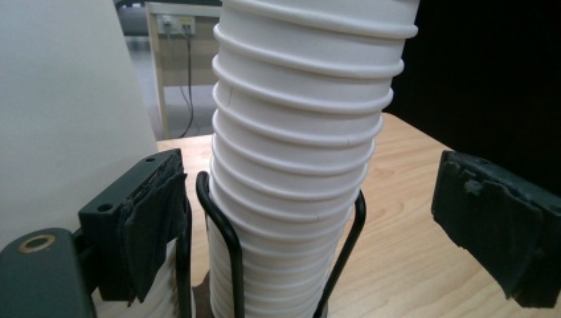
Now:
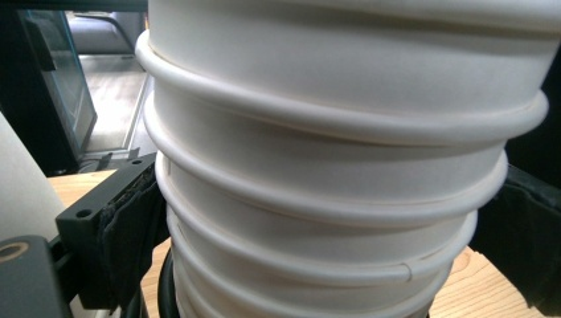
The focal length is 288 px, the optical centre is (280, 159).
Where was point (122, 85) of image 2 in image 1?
hidden
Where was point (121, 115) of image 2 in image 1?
hidden
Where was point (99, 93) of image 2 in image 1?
hidden
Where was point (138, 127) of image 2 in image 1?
hidden
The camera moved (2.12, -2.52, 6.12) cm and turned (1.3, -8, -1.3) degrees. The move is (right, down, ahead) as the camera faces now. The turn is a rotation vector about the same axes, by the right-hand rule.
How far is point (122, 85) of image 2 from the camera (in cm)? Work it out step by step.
Match in image 1: hidden, so can't triangulate
Estimated depth ≈ 251.9 cm
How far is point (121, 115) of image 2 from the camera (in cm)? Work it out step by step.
Match in image 1: hidden, so can't triangulate
Estimated depth ≈ 201.2 cm
